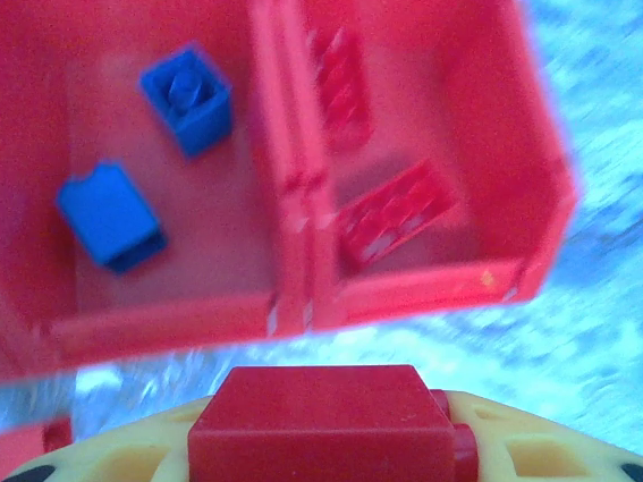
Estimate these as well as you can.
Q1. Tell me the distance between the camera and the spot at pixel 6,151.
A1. The depth is 17.5 cm.

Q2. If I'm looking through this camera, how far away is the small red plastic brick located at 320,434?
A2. 5.7 cm, roughly.

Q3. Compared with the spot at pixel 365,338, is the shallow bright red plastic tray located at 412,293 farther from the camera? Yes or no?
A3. No.

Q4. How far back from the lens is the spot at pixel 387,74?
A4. Looks like 27.8 cm.

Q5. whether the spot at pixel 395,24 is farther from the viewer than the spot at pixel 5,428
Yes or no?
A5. Yes.

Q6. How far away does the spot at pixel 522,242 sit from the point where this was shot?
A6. 22.1 cm from the camera.

